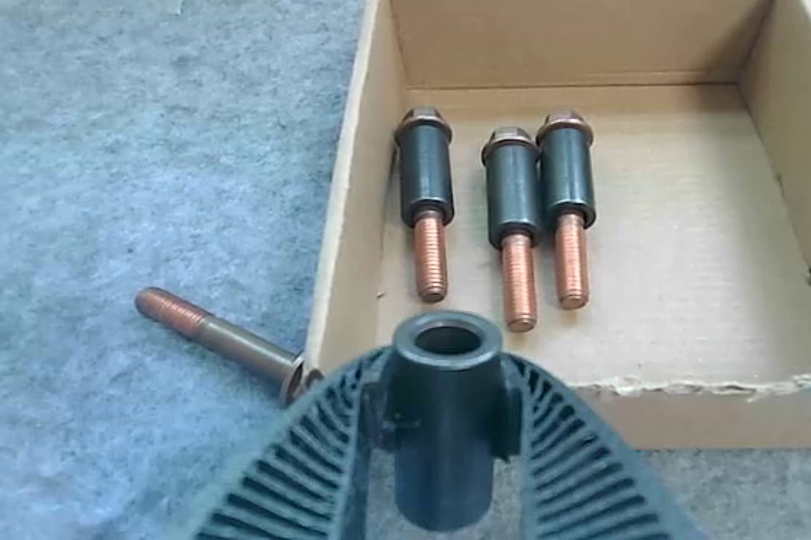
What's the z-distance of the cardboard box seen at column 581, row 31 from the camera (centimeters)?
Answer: It's 24.7 centimeters away.
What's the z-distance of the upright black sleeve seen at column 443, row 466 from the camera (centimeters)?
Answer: It's 11.8 centimeters away.
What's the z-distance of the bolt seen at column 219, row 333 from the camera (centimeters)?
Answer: It's 20.0 centimeters away.
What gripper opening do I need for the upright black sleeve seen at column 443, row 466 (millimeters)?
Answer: That'd be about 23 millimeters.
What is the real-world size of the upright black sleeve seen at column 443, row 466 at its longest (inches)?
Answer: 1.6 inches.
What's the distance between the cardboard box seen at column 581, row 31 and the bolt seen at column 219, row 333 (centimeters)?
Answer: The distance is about 16.6 centimeters.
